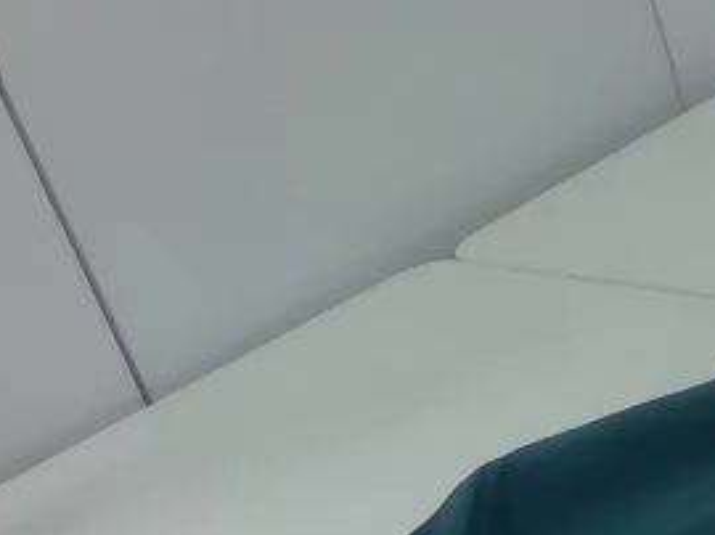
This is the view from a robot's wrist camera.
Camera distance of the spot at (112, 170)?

83.5 cm

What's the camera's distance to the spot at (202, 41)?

84.9 cm

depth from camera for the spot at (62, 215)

82.5 cm

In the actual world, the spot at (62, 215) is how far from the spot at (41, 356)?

7.2 cm

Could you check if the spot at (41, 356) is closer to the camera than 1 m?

Yes

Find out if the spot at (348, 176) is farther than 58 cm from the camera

Yes

